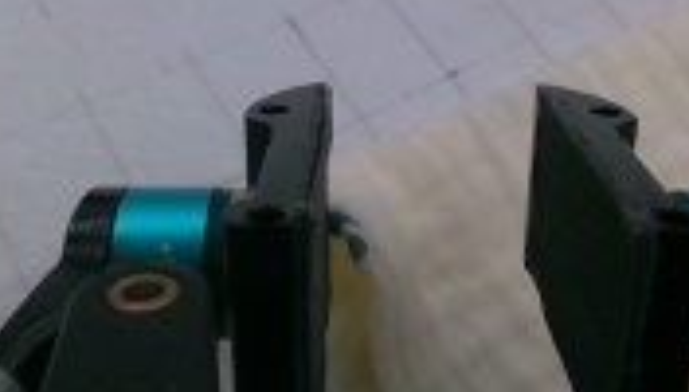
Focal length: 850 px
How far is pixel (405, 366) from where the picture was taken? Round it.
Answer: Roughly 11 centimeters
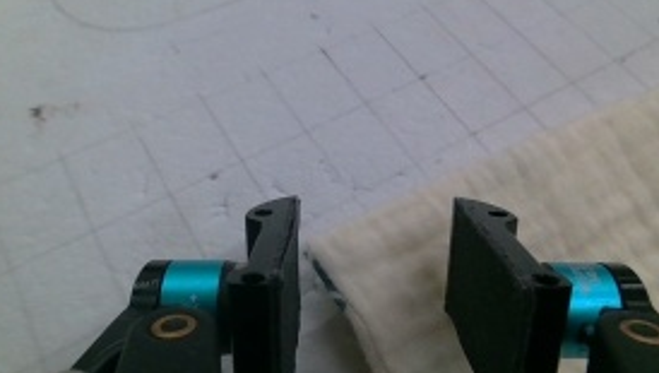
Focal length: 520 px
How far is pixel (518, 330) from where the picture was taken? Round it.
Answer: Roughly 7 centimeters
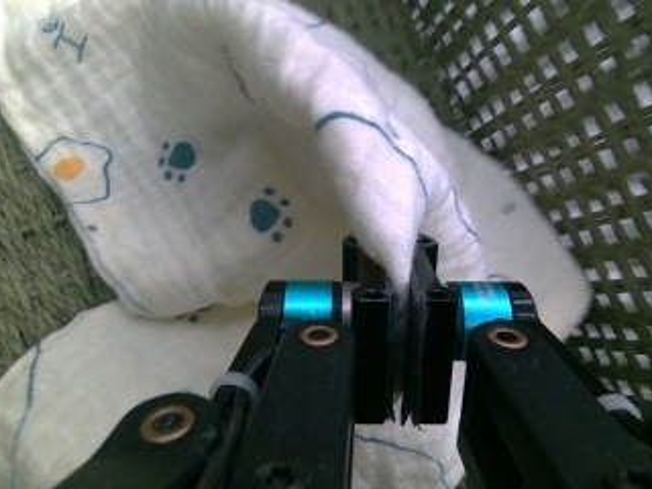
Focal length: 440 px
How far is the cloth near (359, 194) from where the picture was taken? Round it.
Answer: Roughly 9 centimeters
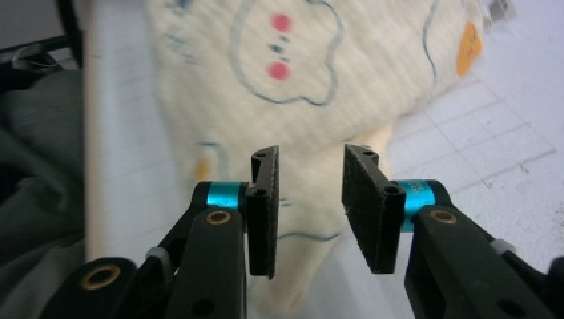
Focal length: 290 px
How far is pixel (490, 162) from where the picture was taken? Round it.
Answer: Roughly 15 centimeters
